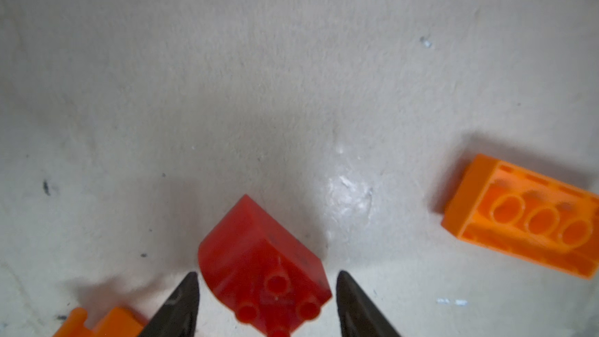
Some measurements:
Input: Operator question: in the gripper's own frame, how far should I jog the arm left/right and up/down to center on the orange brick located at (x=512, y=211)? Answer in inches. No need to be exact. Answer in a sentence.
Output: To line the gripper up with the orange brick located at (x=512, y=211) in its own frame, it should move 4 in to the right and 1 in up.
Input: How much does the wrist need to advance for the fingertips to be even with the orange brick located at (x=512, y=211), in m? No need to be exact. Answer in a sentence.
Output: The axial distance from the jaws to the orange brick located at (x=512, y=211) is 0.01 m.
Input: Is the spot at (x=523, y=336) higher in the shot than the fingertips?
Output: No.
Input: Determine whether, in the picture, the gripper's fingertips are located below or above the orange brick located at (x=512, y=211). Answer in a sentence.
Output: In the picture, the gripper's fingertips are below the orange brick located at (x=512, y=211).
